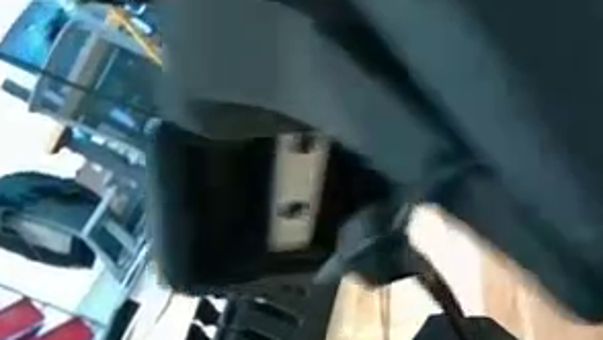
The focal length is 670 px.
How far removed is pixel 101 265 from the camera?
3572 mm

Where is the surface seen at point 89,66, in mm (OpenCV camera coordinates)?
(-797, -389, 2765)

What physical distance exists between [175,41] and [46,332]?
375.5 centimetres

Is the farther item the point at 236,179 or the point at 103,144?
the point at 103,144

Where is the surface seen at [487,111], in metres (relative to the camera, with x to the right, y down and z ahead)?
(0.018, -0.006, 0.064)

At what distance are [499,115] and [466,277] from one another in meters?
0.170

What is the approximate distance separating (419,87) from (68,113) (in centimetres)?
308.4

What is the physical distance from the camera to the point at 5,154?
349.3cm

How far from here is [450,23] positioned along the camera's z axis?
0.067 metres

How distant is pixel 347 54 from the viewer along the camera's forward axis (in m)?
0.086

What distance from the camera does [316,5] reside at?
0.093 metres

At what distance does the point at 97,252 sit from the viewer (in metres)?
3.500

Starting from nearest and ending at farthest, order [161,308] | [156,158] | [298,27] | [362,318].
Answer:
[298,27], [156,158], [362,318], [161,308]

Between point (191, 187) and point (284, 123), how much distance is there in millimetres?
36

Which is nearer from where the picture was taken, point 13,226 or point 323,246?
point 323,246

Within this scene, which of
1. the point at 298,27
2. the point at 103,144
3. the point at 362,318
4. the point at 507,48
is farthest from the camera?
the point at 103,144

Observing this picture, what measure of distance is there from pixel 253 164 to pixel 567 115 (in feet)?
0.336

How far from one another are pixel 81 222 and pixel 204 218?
11.501 feet

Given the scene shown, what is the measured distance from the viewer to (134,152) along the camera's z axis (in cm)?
306.2

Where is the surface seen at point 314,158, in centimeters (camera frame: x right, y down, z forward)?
(0.4, -0.2, 15.2)

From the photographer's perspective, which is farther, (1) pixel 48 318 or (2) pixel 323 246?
(1) pixel 48 318

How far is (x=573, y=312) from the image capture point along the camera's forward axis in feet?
0.192

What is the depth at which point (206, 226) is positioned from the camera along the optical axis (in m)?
0.155
